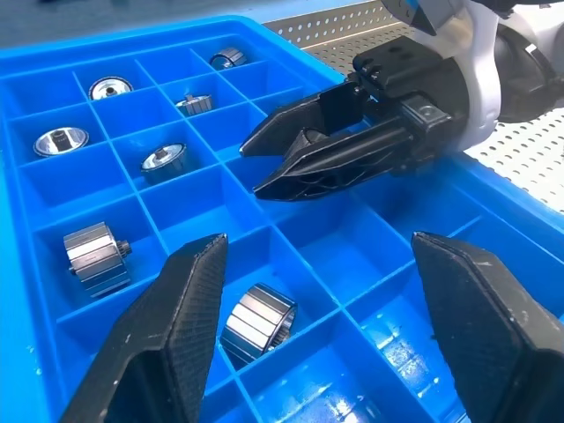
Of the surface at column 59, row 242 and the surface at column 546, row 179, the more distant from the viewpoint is the surface at column 546, row 179.
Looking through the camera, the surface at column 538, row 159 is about 34 centimeters away.
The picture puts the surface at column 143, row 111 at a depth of 28 centimeters.
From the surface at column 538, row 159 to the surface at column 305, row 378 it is 32 centimeters.
